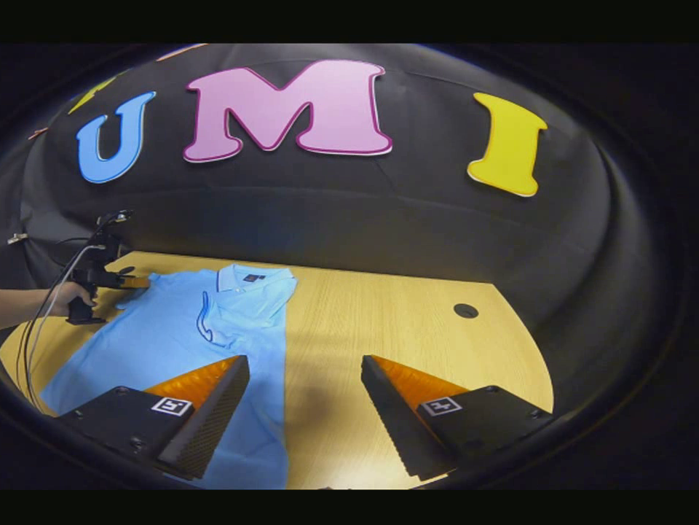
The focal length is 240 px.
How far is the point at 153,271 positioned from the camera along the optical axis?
0.457 m

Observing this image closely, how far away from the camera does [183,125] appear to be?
293 mm

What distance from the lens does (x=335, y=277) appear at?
553 mm

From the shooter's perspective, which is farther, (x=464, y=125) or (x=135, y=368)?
(x=464, y=125)

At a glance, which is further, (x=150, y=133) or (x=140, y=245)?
(x=140, y=245)

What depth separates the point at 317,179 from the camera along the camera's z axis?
403 millimetres

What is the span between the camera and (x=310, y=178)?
0.400 metres

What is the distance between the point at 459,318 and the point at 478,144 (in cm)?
40.0

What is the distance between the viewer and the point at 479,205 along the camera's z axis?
17.18 inches

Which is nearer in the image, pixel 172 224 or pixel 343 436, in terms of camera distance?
pixel 343 436

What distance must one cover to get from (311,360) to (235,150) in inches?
17.12

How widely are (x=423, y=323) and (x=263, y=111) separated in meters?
0.534

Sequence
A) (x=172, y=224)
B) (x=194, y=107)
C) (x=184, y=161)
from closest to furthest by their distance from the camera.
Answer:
(x=194, y=107), (x=184, y=161), (x=172, y=224)

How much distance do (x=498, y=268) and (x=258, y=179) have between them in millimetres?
640

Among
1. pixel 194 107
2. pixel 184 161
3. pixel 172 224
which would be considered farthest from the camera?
pixel 172 224

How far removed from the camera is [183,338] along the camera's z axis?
11.57 inches

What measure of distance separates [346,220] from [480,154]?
327mm

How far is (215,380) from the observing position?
0.092 metres

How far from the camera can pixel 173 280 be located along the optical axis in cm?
42.4

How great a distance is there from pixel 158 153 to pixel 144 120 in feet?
0.363

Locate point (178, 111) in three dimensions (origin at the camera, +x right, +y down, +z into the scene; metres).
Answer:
(-0.312, -0.350, 0.270)

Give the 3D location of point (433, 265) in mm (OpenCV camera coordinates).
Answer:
(212, 6, 556)

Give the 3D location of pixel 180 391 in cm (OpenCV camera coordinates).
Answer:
(-7.6, 7.0, 7.1)
